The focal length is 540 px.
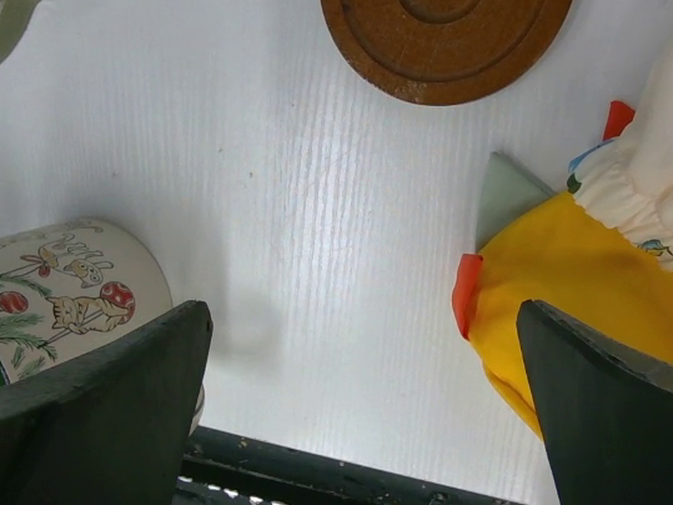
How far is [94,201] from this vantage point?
322 mm

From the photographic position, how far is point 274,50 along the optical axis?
0.264 m

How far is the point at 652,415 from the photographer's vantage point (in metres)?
0.077

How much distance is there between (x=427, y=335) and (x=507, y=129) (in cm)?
11.0

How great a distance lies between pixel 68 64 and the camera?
0.303m

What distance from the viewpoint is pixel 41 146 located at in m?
0.323

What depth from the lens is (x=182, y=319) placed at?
5.11 inches

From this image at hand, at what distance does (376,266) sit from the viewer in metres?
0.278

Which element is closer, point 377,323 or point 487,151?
point 487,151

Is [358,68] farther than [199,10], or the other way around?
[199,10]

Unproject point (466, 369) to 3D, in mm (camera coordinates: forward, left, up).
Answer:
(277, -68, -61)

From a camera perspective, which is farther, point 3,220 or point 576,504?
point 3,220

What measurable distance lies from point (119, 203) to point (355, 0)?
0.575 ft

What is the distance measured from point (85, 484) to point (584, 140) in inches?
8.81

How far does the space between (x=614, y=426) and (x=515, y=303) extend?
13.4 cm

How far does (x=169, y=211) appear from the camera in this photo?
1.011ft

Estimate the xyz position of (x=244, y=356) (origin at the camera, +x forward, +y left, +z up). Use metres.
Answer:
(0.319, 0.053, -0.061)

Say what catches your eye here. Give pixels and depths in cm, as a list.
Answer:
- round brown saucer (450, 10): 22.9 cm
